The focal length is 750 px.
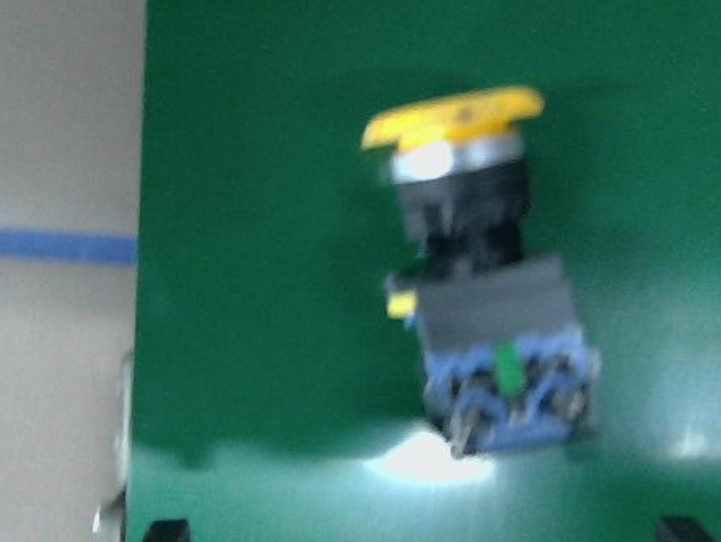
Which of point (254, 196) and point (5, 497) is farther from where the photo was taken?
point (5, 497)

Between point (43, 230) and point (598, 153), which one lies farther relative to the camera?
point (43, 230)

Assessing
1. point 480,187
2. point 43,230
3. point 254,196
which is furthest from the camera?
point 43,230

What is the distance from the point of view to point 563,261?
0.583ft

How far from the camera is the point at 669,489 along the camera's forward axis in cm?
18.4

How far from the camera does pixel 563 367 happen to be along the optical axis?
15.5 centimetres

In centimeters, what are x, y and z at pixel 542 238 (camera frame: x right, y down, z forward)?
(4.3, -0.8, 17.7)

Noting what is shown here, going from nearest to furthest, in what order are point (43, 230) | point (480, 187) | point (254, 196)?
point (480, 187)
point (254, 196)
point (43, 230)

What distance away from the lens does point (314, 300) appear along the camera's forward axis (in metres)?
0.178

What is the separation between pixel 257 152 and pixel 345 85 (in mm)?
26

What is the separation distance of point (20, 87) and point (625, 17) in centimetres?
18.8

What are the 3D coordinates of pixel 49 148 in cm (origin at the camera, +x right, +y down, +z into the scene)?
(-10.3, -4.0, 24.9)

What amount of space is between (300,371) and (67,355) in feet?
0.372

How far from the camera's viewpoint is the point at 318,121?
0.570ft

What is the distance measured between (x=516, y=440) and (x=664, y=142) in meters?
0.078

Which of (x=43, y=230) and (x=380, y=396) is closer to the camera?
(x=380, y=396)

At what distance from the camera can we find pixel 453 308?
155mm

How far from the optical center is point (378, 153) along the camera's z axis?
175 mm

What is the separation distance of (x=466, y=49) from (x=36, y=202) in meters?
0.156

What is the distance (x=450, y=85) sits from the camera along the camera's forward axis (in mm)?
173

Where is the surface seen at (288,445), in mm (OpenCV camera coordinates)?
(-17, 42, 182)

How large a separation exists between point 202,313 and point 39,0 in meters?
0.136

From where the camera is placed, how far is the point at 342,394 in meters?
0.181
